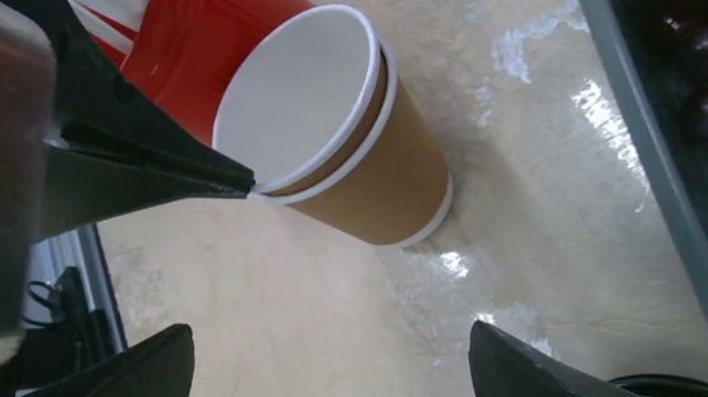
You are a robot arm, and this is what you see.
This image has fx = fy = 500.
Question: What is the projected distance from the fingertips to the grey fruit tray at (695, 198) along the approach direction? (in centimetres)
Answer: 4.0

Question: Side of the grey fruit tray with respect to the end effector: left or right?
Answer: right

